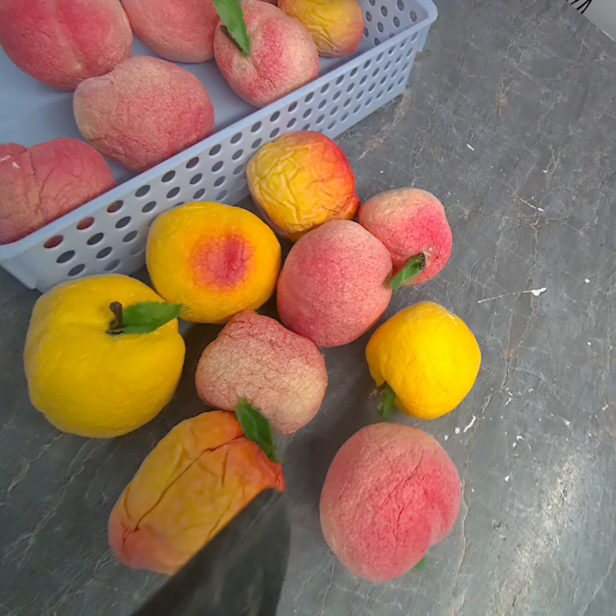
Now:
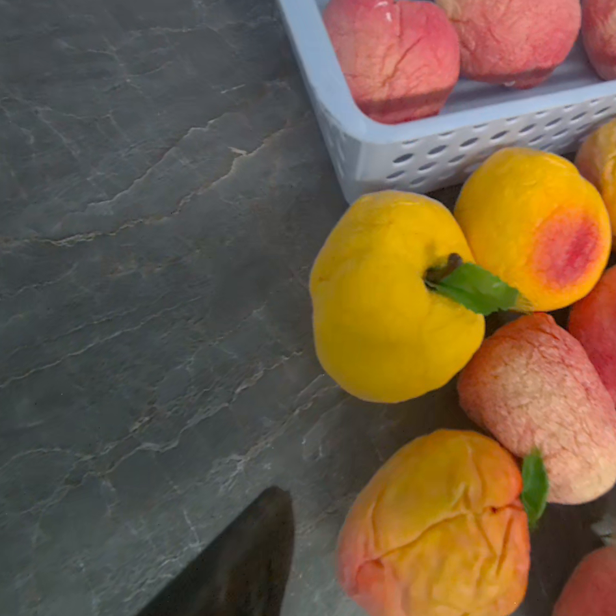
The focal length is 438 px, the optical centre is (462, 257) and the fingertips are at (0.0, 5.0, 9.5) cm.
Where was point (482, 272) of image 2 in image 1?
[150, 304]
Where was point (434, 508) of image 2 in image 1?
[164, 472]
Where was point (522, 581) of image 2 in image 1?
[255, 483]
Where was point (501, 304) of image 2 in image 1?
[178, 319]
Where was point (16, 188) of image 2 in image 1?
out of view
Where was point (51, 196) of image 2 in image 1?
out of view
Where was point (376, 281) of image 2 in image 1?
[53, 348]
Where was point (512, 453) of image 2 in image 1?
[229, 410]
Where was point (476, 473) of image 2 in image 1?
[190, 434]
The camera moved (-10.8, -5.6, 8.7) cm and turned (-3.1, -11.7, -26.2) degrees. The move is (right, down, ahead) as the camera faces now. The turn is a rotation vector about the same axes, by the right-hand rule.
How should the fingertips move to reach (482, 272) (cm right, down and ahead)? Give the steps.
Match in image 1: (150, 304)
Lens distortion: small
With the camera's turn undone = (150, 304) rotated by (3.1, 11.7, 26.2) degrees = (281, 169)
Parallax in x = 281 - 482 = -201 px
Pixels from centre = 281 - 462 = -181 px
Depth = (focal length * move right - pixels from centre * move ahead) / parallax = (438 * (-10.8) - (-181) * 8.7) / (-201) = (-4730.4 - (-1574.7)) / (-201) = -3155.7 / (-201) = 15.7 cm
Right of the camera = (x - centre x) * depth / focal length = (482 - 462) * 15.7 / 438 = 0.7 cm
Down from the camera = (y - centre y) * depth / focal length = (272 - 257) * 15.7 / 438 = 0.5 cm
From the fingertips = (right, down, depth) - fingertips = (0.7, 0.5, 15.7) - (0.0, 5.0, 9.5) = (0.7, -4.5, 6.2) cm
Between the fingers? no
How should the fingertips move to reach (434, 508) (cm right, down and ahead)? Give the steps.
Match in image 1: (164, 472)
Lens distortion: small
With the camera's turn undone = (164, 472) rotated by (3.1, 11.7, 26.2) degrees = (233, 307)
Parallax in x = 233 - 434 = -201 px
Pixels from centre = 233 - 462 = -229 px
Depth = (focal length * move right - pixels from centre * move ahead) / parallax = (438 * (-10.8) - (-229) * 8.7) / (-201) = (-4730.4 - (-1992.3)) / (-201) = -2738.1 / (-201) = 13.6 cm
Right of the camera: about -0.9 cm
Down from the camera: about 7.3 cm
From the fingertips = (right, down, depth) - fingertips = (-0.9, 7.3, 13.6) - (0.0, 5.0, 9.5) = (-0.9, 2.3, 4.1) cm
Between the fingers? no
